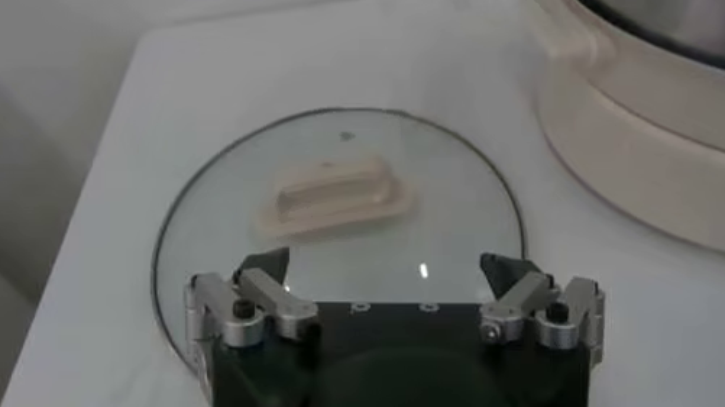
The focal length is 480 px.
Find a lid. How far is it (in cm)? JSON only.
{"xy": [361, 187], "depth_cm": 33.8}
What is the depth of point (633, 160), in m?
0.322
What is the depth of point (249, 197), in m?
0.385
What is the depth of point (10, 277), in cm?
85.3
